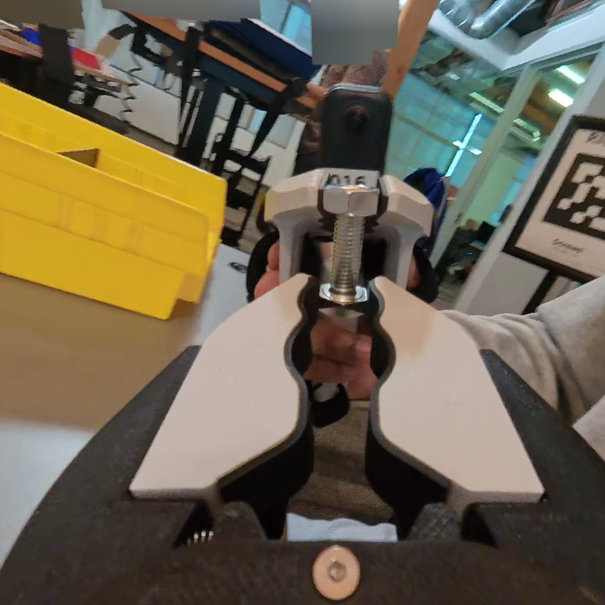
Range to pixel column 284, row 576? 0.05 m from the camera.
What's the extra depth of pixel column 396, row 84 beyond pixel column 130, row 318? Roughly 2.21 m farther from the camera.
Which object lies further away from the lens, pixel column 80, row 65 or pixel column 235, row 123? Pixel column 80, row 65 is deeper.
Which sits in front relative to the camera, pixel column 531, row 56 or pixel column 595, row 549? That's pixel column 595, row 549.
